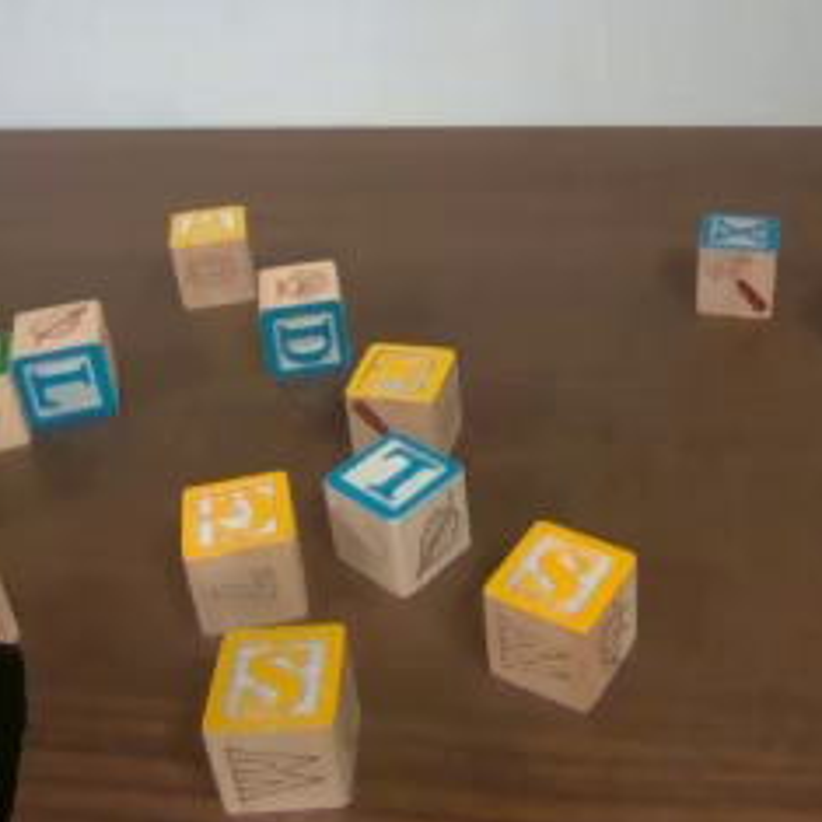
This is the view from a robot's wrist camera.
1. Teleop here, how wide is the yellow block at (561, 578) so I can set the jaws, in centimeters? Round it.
About 3 centimeters
